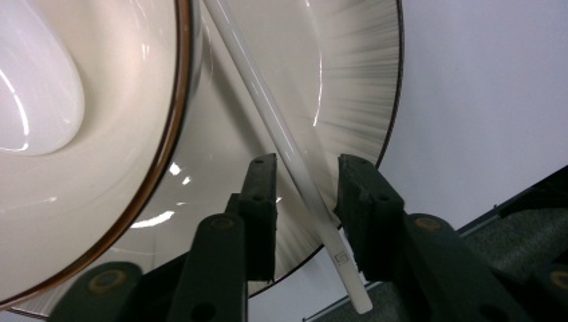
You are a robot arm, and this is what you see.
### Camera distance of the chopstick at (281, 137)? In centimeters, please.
9.3 cm

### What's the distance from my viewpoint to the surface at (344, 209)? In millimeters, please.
91 mm

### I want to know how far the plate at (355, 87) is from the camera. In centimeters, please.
10.9 cm

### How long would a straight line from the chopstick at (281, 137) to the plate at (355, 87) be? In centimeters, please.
3.8 cm

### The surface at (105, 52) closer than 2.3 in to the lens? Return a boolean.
false

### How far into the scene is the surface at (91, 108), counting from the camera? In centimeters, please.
9.5 cm

